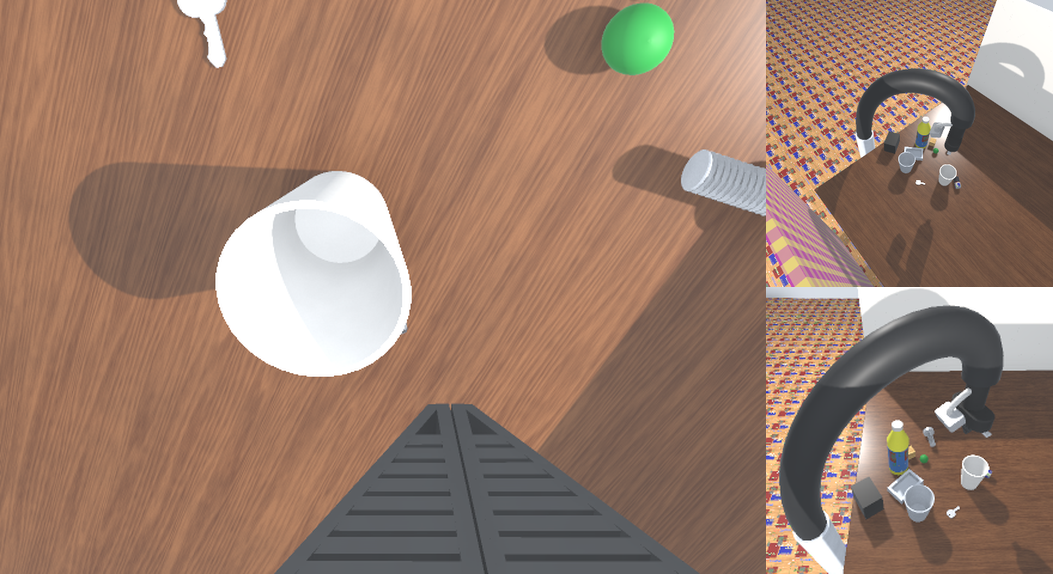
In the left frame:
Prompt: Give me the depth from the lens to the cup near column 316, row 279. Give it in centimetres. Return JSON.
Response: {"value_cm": 27.5}

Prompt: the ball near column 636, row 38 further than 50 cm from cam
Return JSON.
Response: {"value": false}

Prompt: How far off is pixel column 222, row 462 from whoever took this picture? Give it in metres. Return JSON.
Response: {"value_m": 0.361}

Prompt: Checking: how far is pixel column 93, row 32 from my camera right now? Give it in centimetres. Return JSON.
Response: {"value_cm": 25.3}

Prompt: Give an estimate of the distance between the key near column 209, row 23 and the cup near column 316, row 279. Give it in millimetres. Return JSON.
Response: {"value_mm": 126}

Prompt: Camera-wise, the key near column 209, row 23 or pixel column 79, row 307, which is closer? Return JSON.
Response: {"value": "key near column 209, row 23"}

